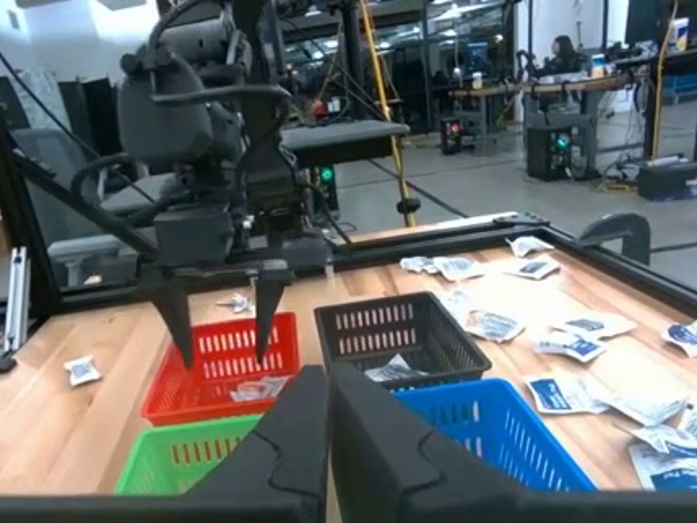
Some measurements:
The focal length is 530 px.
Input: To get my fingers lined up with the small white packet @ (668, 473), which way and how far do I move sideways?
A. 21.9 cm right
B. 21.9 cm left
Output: A.
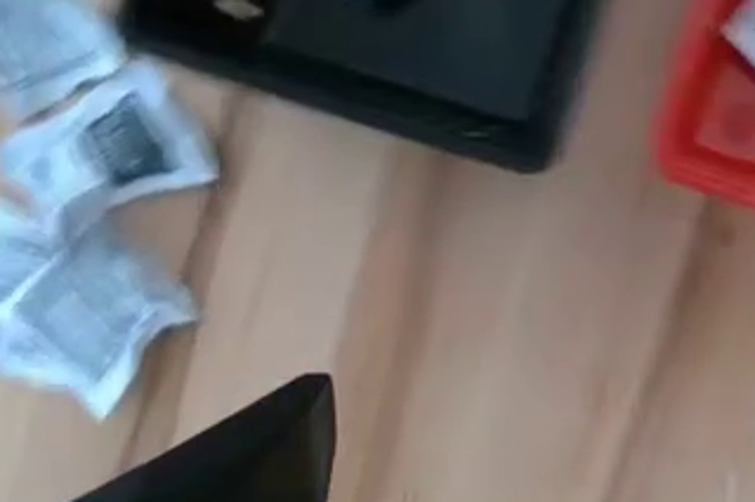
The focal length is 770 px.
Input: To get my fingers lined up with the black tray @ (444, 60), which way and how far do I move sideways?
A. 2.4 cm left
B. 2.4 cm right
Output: A.
